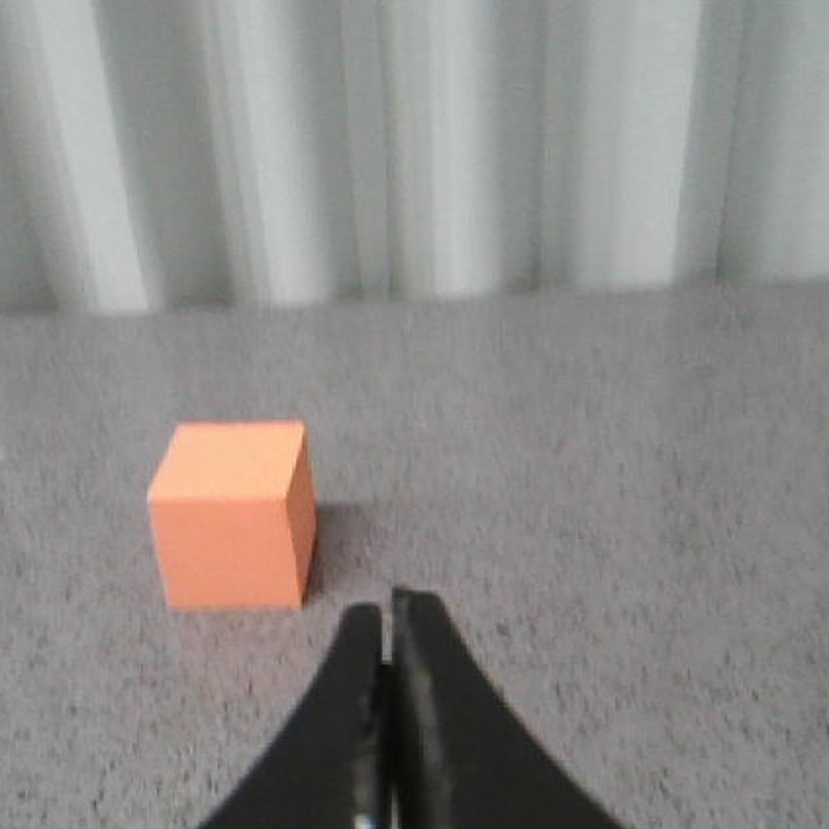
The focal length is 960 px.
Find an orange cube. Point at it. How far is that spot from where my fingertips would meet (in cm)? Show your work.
Where the fingertips would meet: at (400, 671), depth ≈ 11.7 cm
Orange cube: at (232, 487), depth ≈ 41.1 cm
Ahead = object depth − fingertip depth = 41.1 − 11.7 = 29.4 cm
Right of the fingertips ≈ -6.4 cm
Down from the fingertips ≈ 0.2 cm
Straight-line distance = √(ahead² + right² + down²) = √(29.4² + (-6.4)² + 0.2²) = 30.1 cm
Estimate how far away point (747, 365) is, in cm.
59.4
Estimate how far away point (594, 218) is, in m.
0.70
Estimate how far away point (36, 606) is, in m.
0.44
